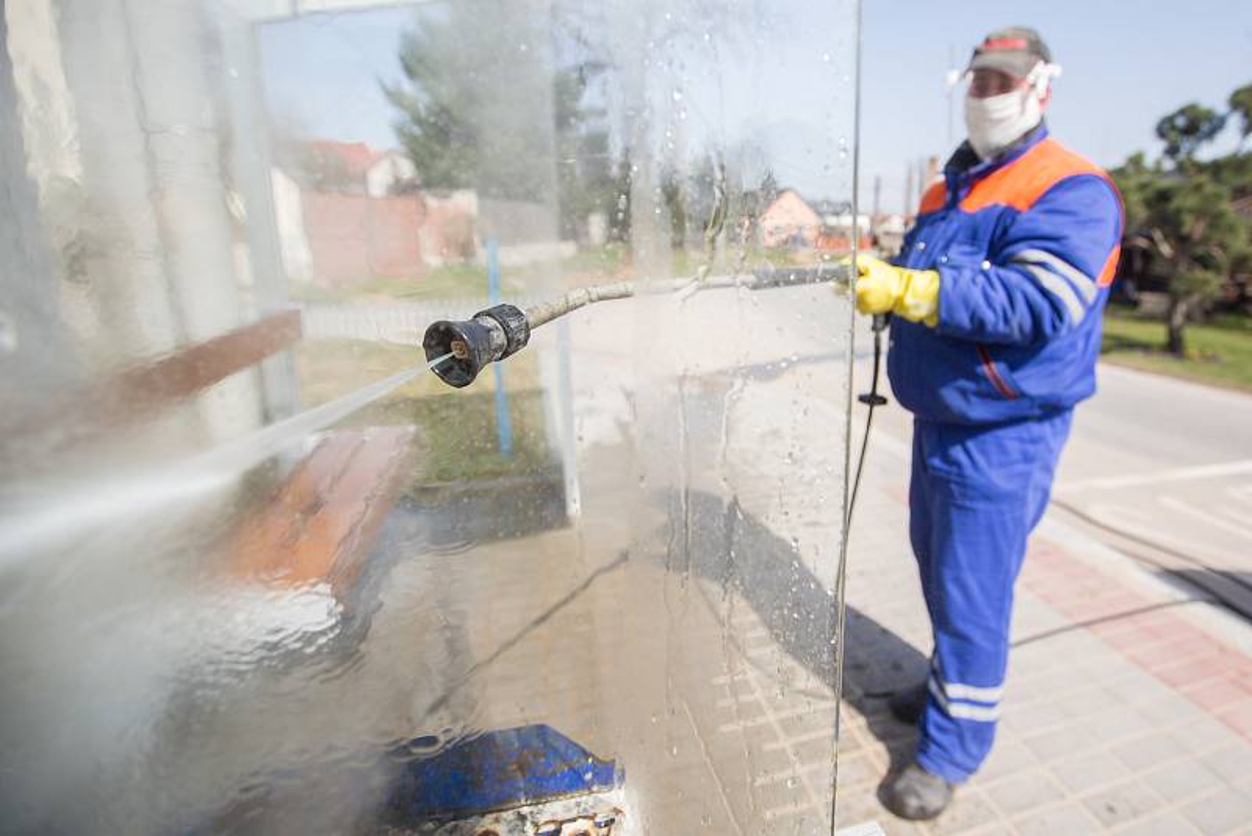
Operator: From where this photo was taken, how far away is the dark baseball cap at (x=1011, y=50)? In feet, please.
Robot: 6.6
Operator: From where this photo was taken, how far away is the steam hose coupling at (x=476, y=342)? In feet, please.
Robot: 3.5
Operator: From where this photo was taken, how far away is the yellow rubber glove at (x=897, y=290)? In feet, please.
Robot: 5.9
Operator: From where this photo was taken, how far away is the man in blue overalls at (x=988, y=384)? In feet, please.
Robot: 6.2
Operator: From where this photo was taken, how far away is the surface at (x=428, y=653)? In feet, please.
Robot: 4.5
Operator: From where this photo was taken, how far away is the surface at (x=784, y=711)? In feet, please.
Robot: 4.3
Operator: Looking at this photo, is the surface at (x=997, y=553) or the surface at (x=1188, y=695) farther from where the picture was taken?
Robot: surface at (x=1188, y=695)
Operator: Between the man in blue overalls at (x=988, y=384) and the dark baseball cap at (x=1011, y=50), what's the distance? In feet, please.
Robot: 2.6
